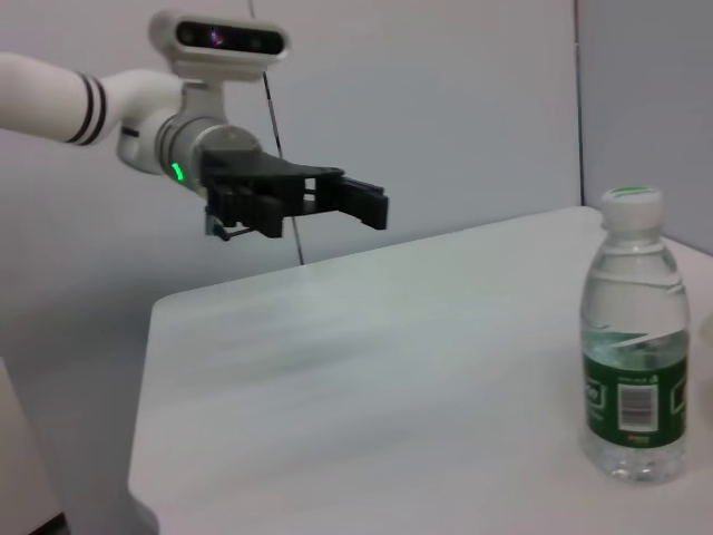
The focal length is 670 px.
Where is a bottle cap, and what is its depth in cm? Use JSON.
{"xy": [632, 208], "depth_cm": 37.0}
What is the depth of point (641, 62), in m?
0.76
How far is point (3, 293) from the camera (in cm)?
82.4
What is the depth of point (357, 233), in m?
0.90
